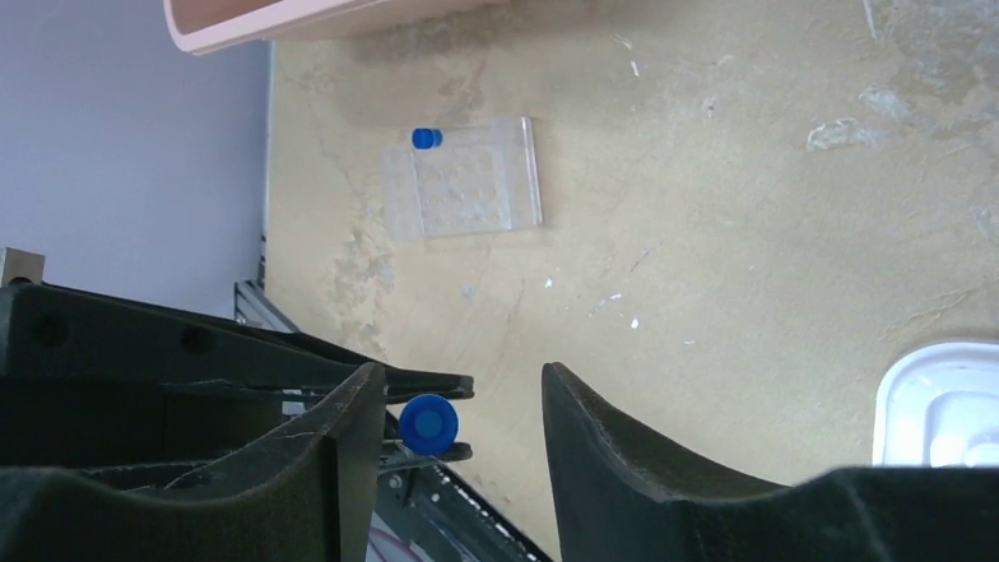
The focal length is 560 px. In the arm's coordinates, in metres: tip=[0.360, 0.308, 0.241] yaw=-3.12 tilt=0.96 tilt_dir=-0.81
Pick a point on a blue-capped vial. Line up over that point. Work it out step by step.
Blue-capped vial: at (426, 419)
Going straight down, the gripper lands at: (747, 268)
Error right in the image ≈ -0.012 m
Error up in the image ≈ -0.017 m
Image right, in the arm's axes = (cos(yaw), sin(yaw)) = (cos(-3.12), sin(-3.12)) = (-1.000, -0.022)
Image up, in the arm's axes = (-sin(yaw), cos(yaw)) = (0.022, -1.000)
Move = error right · image right + error up · image up = -0.012 · (-1.000, -0.022) + (-0.017) · (0.022, -1.000) = (0.012, 0.017) m
New position = tip + move = (0.360, 0.308) + (0.012, 0.017) = (0.372, 0.325) m
Distance to move = √(0.012² + 0.017²) = 0.021 m
Already lined up (within 0.02 m)? 0.021 ≥ 0.02, so no
